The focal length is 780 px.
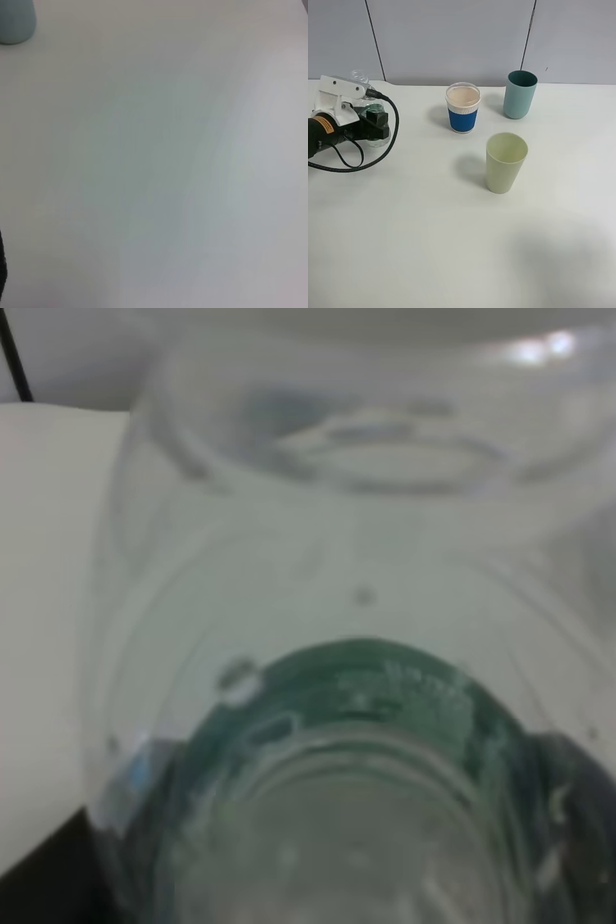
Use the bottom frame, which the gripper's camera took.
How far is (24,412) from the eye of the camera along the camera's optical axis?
23.4 cm

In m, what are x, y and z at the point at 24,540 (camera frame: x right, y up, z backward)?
(-0.069, 0.018, -0.191)

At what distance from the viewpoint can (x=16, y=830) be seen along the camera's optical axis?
134 mm

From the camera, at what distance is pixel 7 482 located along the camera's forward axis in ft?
0.68

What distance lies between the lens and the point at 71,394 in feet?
0.87

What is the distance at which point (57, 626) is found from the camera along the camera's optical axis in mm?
171

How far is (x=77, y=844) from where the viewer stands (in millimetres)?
93

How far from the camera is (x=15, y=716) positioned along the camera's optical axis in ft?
0.50

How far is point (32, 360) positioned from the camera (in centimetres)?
25.7

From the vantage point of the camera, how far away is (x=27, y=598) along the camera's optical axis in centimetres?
17.6
